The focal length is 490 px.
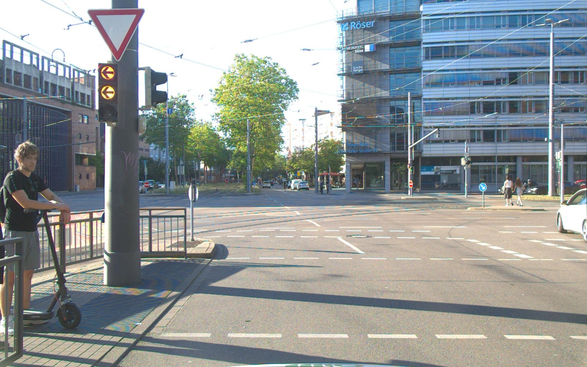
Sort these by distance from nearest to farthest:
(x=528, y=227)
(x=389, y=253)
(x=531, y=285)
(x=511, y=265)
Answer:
(x=531, y=285) → (x=511, y=265) → (x=389, y=253) → (x=528, y=227)

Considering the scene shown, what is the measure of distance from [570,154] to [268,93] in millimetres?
37763

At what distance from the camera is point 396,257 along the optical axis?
1028cm

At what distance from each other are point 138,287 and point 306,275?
269 centimetres

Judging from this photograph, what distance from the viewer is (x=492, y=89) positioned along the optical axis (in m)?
59.4

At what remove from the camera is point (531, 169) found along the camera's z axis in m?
60.5

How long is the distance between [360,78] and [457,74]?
12059 mm

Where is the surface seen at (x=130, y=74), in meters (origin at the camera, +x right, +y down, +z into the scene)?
(-2.49, -1.51, 7.35)

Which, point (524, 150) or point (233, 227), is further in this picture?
point (524, 150)

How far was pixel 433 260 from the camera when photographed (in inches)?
389

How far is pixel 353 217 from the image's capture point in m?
21.1

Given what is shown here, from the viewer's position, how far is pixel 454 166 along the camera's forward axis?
61914mm

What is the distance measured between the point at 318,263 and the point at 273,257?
3.86 ft

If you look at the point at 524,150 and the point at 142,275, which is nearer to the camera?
the point at 142,275

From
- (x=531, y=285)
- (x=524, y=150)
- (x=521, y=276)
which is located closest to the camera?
(x=531, y=285)

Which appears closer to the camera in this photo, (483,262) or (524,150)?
(483,262)

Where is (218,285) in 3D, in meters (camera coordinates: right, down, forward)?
(-1.21, 1.50, 7.44)

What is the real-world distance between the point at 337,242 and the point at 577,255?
17.9ft

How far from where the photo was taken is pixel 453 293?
270 inches

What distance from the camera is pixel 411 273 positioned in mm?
8446

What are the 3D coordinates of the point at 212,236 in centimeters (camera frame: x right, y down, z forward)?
(-249, 154, 1425)

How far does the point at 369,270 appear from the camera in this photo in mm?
8670

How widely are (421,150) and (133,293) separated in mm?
57015
